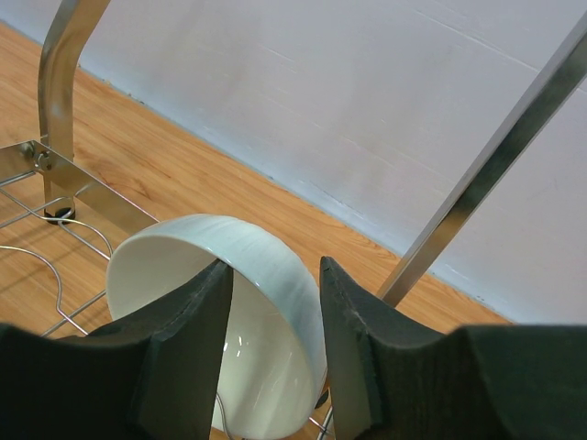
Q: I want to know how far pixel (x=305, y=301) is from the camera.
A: approximately 151 millimeters
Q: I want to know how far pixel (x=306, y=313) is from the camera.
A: approximately 148 millimeters
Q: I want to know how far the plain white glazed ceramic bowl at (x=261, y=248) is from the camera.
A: approximately 153 millimeters
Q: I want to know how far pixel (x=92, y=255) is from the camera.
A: approximately 294 millimeters
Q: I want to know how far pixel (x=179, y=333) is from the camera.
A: approximately 76 millimeters
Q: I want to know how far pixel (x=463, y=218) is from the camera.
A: approximately 155 millimeters
